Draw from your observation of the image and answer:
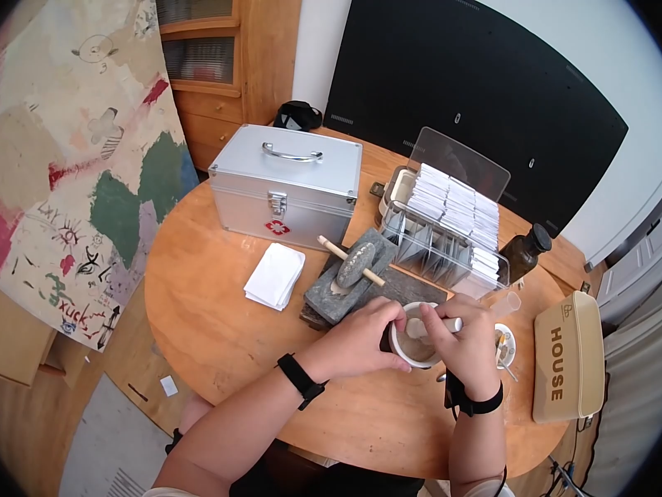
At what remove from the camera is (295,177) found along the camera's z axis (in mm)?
363

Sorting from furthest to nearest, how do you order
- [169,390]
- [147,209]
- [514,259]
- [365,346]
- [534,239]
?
[147,209] → [169,390] → [514,259] → [534,239] → [365,346]

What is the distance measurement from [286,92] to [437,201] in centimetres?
102.8

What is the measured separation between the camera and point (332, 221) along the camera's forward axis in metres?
0.407

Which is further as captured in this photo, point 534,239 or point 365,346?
point 534,239

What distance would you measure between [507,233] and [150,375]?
70.11 inches

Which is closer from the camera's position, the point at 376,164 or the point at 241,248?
the point at 241,248

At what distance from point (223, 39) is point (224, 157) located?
0.842 metres

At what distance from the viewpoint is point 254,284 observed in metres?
0.401

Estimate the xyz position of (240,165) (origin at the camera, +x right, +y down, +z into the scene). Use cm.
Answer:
(-13.9, -12.7, 36.0)

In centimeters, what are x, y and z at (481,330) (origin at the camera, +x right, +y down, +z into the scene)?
(16.8, 9.2, 23.7)

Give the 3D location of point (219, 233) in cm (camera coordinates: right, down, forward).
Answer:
(-22.3, -3.0, 47.3)

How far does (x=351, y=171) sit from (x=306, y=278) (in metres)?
0.197

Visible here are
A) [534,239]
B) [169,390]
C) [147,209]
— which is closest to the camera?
[534,239]

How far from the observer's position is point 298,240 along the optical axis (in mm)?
461

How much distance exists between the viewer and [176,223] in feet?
1.551

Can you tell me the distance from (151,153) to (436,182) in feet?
3.678

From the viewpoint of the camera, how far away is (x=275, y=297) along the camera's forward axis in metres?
0.381

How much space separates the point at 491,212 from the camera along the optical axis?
0.490 m

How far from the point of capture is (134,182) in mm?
833

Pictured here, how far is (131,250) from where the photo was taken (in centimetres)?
92.4

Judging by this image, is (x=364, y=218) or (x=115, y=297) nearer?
(x=364, y=218)

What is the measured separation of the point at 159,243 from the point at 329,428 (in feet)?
1.552
